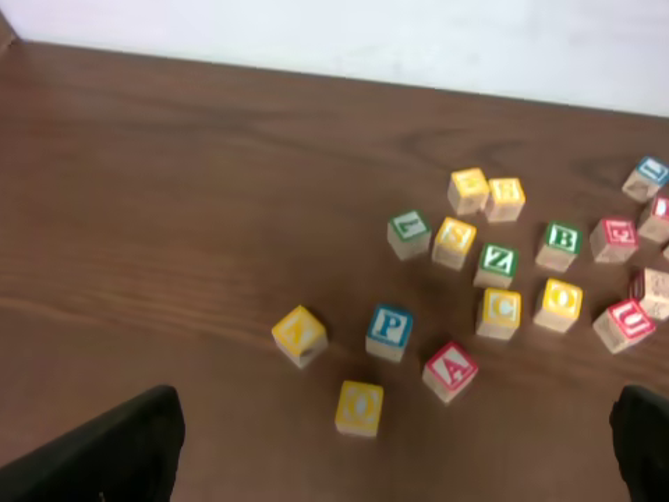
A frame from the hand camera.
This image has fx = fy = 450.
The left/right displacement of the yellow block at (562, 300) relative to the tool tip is 13.9 centimetres right.
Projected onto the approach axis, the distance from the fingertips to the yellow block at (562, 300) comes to 24.7 centimetres.
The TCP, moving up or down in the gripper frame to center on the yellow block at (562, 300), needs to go 12.8 centimetres down.
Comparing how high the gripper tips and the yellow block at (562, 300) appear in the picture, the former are lower.
